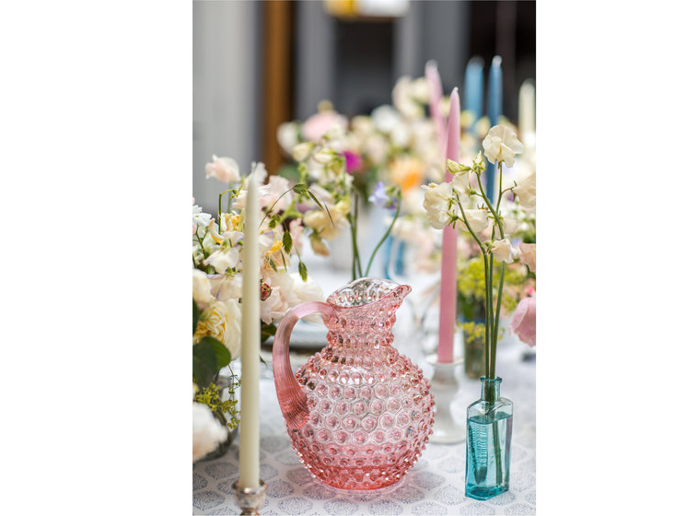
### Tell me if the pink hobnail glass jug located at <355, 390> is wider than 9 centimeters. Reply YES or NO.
YES.

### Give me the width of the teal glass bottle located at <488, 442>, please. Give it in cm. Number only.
4.5

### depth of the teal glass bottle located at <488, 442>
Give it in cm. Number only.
96.7

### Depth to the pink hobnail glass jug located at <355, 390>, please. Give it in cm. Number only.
93.9

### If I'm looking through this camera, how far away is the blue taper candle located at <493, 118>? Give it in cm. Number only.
143.5

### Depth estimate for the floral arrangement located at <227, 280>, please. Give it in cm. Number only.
91.2

